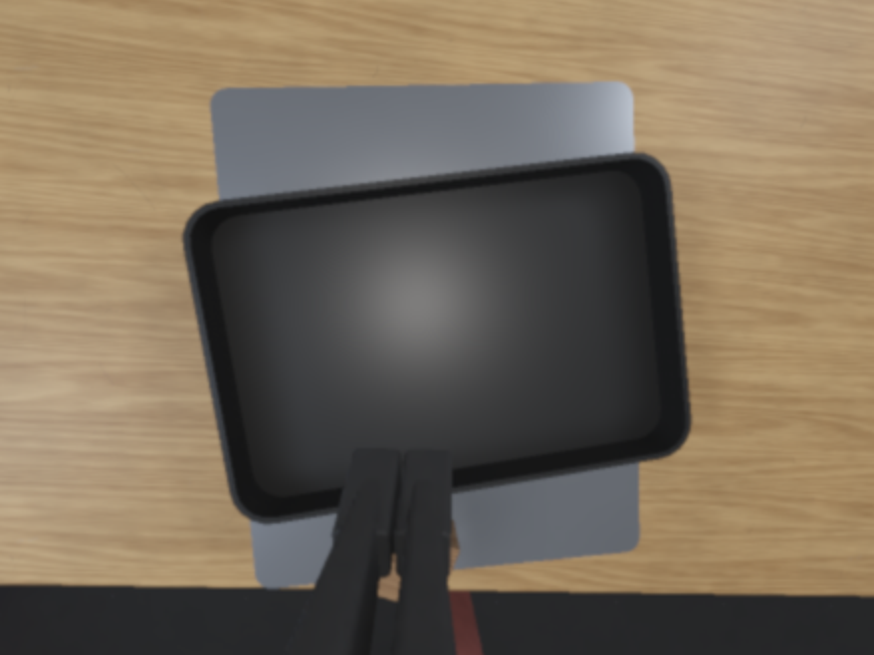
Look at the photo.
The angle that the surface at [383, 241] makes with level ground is 0 degrees.
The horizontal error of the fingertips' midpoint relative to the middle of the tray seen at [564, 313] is 3cm.
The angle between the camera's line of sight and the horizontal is 85 degrees.
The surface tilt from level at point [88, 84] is 0 degrees.
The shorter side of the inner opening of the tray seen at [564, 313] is 18cm.
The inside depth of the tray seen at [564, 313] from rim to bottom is 3cm.
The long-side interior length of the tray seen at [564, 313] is 27cm.
